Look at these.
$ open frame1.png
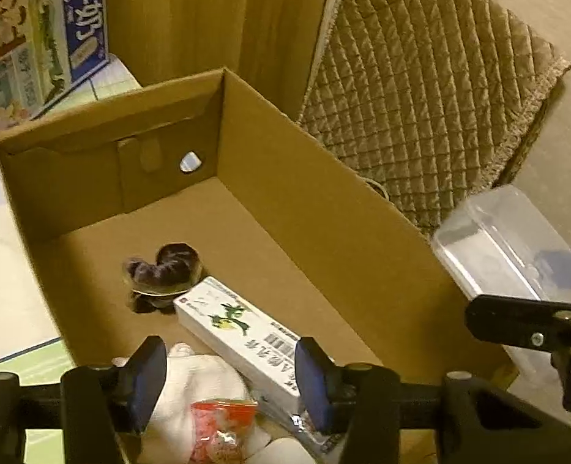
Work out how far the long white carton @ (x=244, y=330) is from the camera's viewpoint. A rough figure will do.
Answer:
13 inches
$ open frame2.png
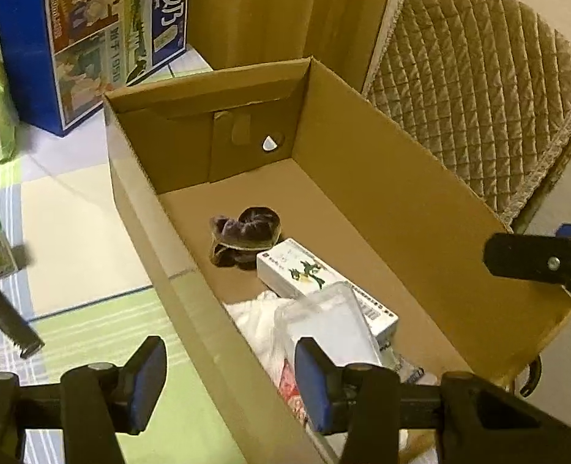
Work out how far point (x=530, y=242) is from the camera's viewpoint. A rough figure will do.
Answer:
7 inches
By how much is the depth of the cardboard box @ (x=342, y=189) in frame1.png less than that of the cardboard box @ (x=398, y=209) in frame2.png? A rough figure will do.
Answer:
3 inches
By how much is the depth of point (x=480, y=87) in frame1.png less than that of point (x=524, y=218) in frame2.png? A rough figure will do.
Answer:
6 inches
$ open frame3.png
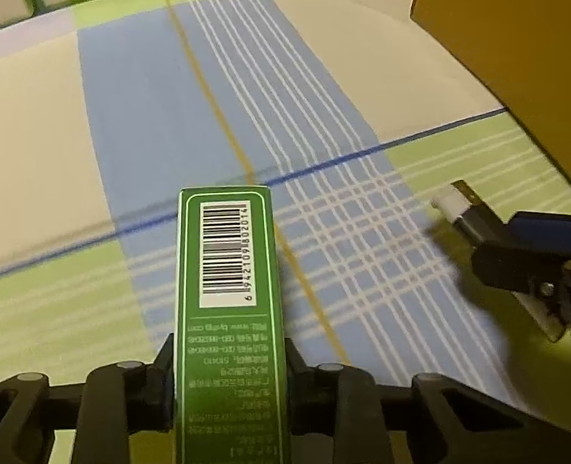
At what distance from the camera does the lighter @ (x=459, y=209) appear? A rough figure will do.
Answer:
7 inches
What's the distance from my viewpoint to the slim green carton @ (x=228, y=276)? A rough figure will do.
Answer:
5 inches
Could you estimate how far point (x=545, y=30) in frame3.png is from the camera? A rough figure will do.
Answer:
9 inches
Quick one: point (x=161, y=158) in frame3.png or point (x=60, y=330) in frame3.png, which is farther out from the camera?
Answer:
Point (x=161, y=158) in frame3.png
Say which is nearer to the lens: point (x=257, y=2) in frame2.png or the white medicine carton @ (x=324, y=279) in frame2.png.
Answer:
The white medicine carton @ (x=324, y=279) in frame2.png
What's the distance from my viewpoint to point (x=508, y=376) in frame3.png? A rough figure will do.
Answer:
7 inches
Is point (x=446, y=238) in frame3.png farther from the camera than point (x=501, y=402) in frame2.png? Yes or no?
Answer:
Yes
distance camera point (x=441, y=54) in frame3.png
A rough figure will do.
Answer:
12 inches
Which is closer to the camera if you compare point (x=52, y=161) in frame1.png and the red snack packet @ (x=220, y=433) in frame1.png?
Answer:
The red snack packet @ (x=220, y=433) in frame1.png
